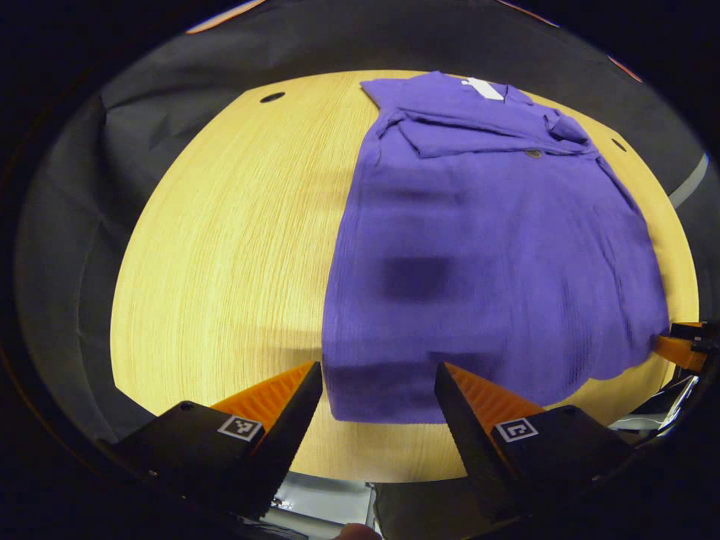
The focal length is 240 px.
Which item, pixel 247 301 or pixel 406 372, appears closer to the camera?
pixel 406 372

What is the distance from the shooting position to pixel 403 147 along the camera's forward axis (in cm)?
22.8

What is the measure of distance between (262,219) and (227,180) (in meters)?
0.11

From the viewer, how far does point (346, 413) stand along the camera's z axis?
5.77 inches

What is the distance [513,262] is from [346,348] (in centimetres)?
15.3

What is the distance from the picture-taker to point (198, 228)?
23.3 cm

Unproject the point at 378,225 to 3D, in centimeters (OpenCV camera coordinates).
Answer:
(1.5, -4.2, 19.6)

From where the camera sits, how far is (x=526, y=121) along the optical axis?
0.24 metres

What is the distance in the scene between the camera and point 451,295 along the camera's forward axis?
0.17 meters

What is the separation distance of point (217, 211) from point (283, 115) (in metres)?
0.22

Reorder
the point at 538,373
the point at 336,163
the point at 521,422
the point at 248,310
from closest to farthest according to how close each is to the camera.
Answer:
the point at 521,422 → the point at 538,373 → the point at 248,310 → the point at 336,163

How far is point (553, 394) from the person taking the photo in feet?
0.39

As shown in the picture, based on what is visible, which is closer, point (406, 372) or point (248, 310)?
point (406, 372)

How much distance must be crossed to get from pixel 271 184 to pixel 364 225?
0.13 meters

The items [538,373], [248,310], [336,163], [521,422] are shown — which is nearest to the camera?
[521,422]

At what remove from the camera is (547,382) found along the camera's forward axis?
0.413 feet

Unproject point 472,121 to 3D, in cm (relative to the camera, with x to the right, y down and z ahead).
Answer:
(14.6, -23.1, 23.8)

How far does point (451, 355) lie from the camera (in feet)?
0.49

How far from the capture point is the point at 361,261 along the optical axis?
0.19m

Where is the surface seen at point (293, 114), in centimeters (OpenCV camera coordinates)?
(-11.0, -28.0, 29.5)

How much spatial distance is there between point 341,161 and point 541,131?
0.32 meters

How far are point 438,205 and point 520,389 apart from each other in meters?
0.19

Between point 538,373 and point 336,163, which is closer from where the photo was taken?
point 538,373
